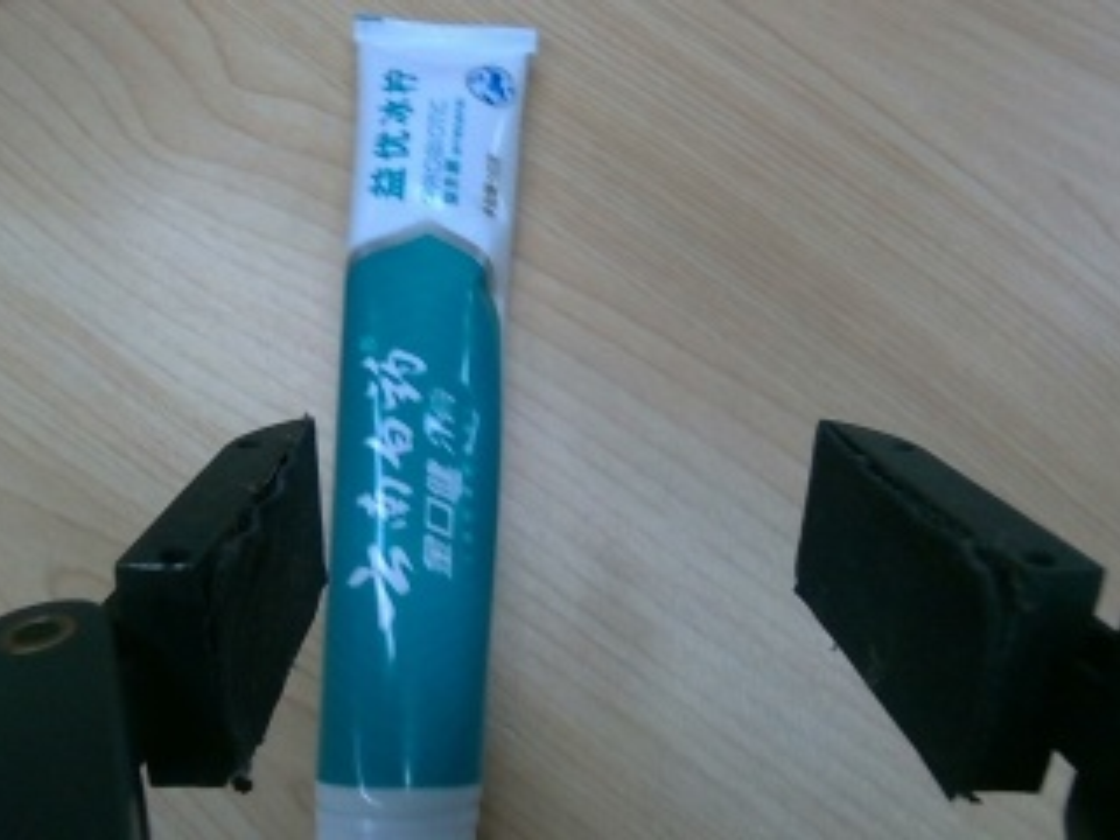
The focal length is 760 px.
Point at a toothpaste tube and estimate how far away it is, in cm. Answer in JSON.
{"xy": [442, 75], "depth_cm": 18.1}
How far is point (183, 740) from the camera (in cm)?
7.0
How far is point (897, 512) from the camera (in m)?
0.079
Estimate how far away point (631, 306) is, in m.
0.181
